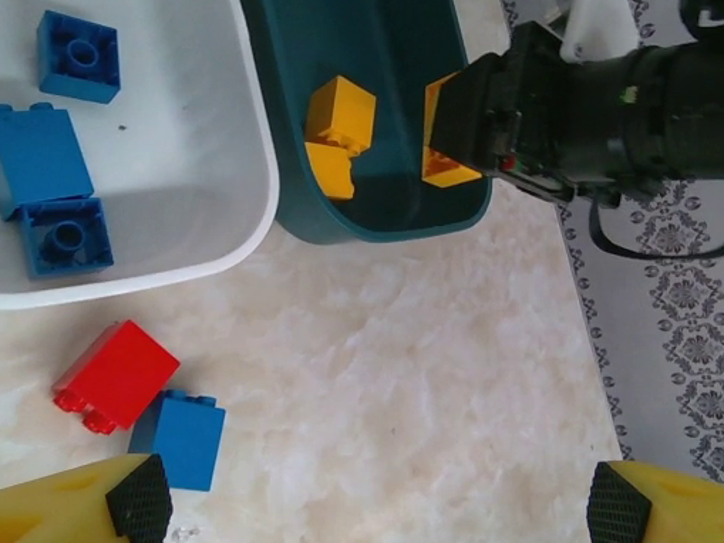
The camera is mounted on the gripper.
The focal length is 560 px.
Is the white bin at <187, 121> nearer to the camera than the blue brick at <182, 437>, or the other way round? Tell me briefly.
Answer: It looks like the blue brick is nearer.
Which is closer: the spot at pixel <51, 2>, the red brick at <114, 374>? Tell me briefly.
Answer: The red brick at <114, 374> is nearer the lens.
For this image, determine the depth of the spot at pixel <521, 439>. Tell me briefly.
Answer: The spot at pixel <521, 439> sits about 465 millimetres away.
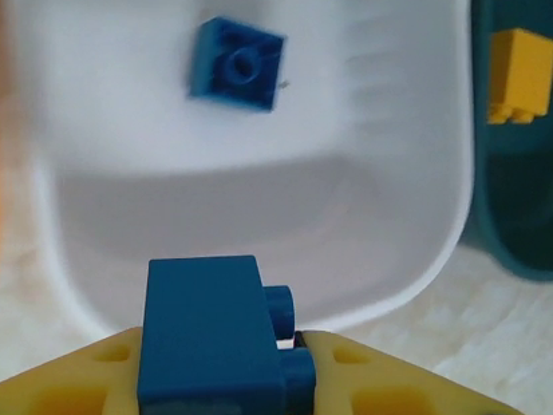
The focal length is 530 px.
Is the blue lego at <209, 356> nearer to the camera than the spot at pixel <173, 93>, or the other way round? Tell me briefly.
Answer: It looks like the blue lego at <209, 356> is nearer.
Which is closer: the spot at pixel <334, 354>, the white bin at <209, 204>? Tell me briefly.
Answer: The spot at pixel <334, 354> is nearer the lens.
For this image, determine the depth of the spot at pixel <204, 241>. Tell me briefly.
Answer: The spot at pixel <204, 241> sits about 230 millimetres away.
